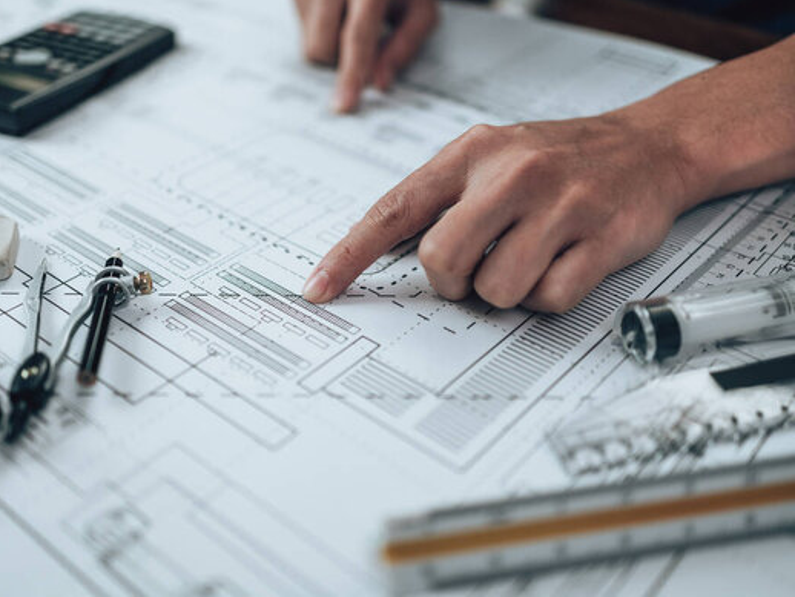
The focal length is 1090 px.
point 691,246 ↔ the calculator near 39,72 distance ... 0.361 meters.
distance from camera to the drawing compass near 49,362 ... 0.434 meters.
the calculator range from camera ... 0.612 meters.
sensor-to-point 551,17 distance ... 0.720 meters.
